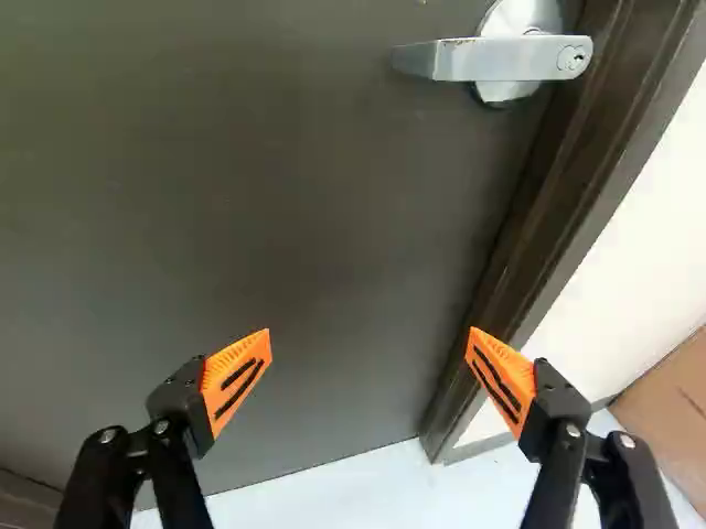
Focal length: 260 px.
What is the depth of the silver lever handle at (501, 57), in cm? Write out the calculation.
Real size ≈ 14.2 cm
Edges: (392, 57), (590, 57)
Apparent size = 590 - 392 = 198 px
Depth = focal length * real size / apparent size = 260 * 14.2 / 198 = 18.6 cm
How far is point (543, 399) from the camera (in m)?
0.113
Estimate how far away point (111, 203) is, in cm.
22.3
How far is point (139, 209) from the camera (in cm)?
23.3
